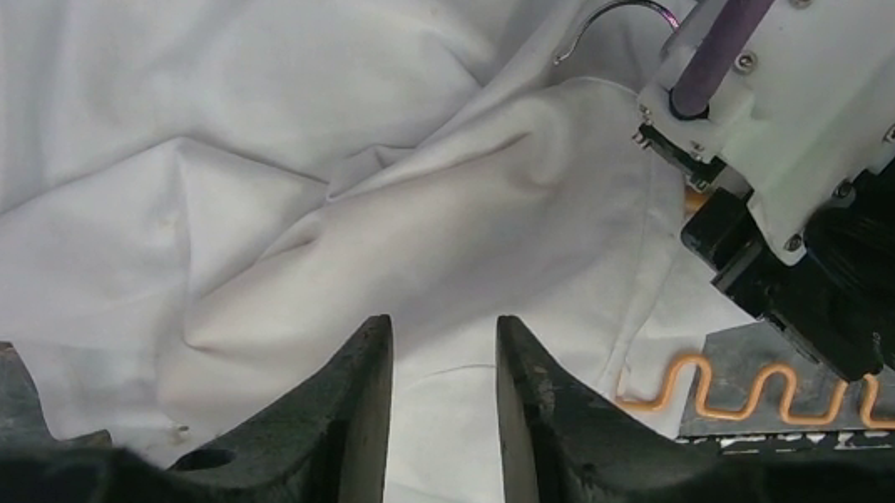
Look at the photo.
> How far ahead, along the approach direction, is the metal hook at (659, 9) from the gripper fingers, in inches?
7.0
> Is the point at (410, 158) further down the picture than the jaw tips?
no
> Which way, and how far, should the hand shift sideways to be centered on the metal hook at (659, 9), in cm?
right 9.4
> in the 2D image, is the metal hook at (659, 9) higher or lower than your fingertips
higher
